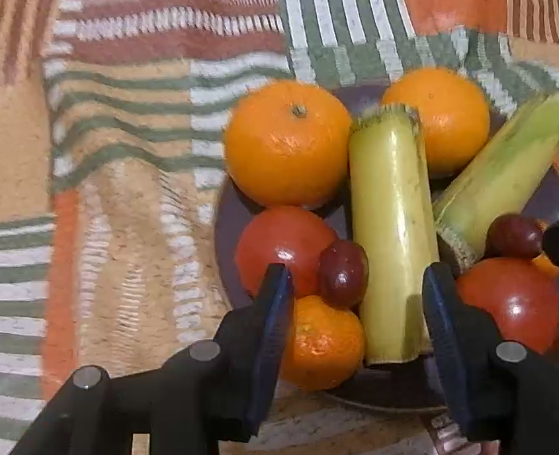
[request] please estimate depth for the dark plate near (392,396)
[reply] 153mm
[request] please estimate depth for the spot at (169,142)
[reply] 241mm
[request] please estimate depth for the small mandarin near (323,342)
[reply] 145mm
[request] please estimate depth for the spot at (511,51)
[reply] 310mm
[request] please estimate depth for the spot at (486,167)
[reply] 171mm
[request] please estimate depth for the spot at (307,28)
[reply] 299mm
